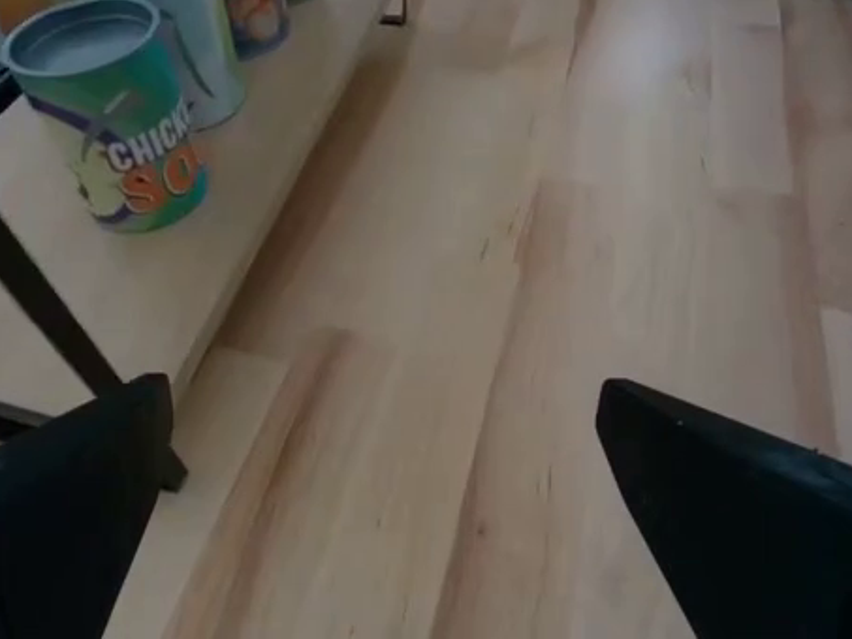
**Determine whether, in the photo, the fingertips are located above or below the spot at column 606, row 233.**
below

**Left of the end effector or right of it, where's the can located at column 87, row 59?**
left

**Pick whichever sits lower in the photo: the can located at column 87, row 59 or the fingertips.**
the fingertips

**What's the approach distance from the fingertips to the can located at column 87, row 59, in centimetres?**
17.3

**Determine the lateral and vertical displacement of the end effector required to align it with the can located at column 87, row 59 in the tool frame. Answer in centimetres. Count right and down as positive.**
[-11.7, -6.7]

